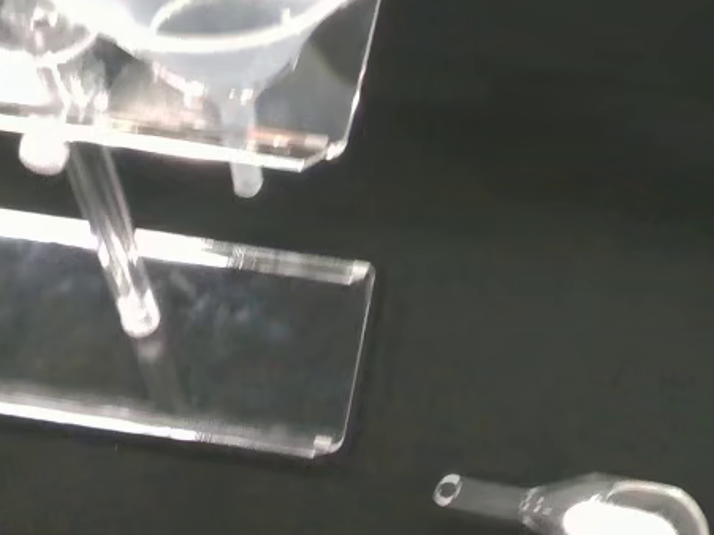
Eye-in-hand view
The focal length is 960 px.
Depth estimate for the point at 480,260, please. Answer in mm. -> 468 millimeters
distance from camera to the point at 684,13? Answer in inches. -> 22.5 inches
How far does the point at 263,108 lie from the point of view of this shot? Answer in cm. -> 27.5 centimeters
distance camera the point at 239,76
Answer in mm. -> 265 millimeters
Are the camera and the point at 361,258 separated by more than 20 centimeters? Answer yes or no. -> Yes
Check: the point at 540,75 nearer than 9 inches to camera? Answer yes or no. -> No
